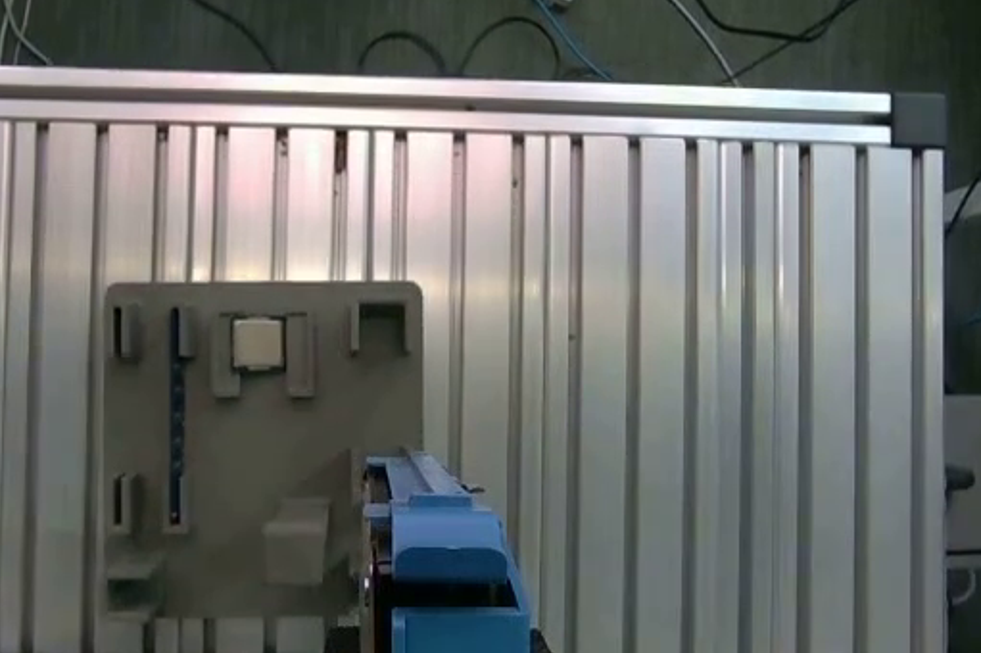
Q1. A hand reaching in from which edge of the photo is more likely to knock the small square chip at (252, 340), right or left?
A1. Left.

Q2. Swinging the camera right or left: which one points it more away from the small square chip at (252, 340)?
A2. Right.

